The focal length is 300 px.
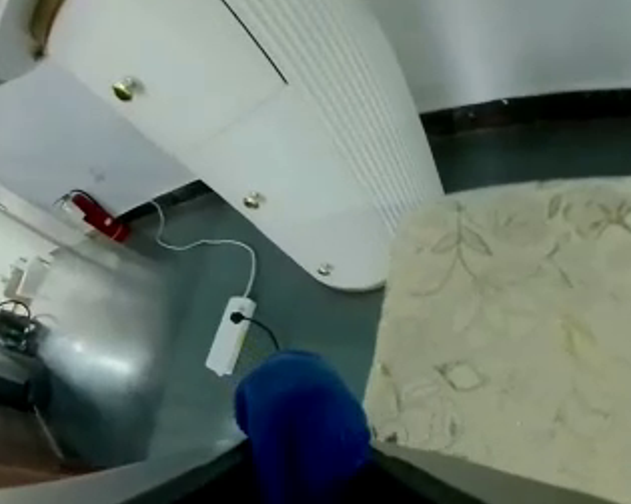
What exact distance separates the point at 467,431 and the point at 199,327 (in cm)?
95.5

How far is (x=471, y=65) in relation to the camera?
0.61 metres

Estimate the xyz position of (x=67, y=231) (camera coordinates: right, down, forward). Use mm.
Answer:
(-2064, -225, 2103)

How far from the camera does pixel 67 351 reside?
1.49 m

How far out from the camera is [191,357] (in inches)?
35.32

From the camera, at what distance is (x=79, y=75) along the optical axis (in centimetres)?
29.6

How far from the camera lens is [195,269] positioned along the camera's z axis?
3.646 feet

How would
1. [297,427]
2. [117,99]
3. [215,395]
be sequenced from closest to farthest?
[297,427] → [117,99] → [215,395]

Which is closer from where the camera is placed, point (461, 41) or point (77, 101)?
point (461, 41)

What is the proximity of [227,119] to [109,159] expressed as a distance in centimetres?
121.2

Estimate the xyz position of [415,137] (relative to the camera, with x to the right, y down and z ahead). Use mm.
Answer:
(171, -200, 500)

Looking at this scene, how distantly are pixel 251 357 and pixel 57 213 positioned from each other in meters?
2.04

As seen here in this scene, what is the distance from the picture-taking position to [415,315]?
17.7 centimetres

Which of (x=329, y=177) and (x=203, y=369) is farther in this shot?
(x=203, y=369)

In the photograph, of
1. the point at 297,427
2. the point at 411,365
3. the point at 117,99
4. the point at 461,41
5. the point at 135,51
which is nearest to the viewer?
the point at 297,427

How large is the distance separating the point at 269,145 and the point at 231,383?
656 millimetres

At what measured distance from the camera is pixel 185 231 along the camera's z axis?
128.9 cm

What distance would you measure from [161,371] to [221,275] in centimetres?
41.2

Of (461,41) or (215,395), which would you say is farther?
(215,395)

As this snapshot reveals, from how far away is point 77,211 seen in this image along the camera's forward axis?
147.8cm

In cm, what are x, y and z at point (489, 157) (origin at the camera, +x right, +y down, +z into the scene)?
(41.8, -23.6, 67.2)

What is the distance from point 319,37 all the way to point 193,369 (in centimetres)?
91.6

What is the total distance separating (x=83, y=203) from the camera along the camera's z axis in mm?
1490
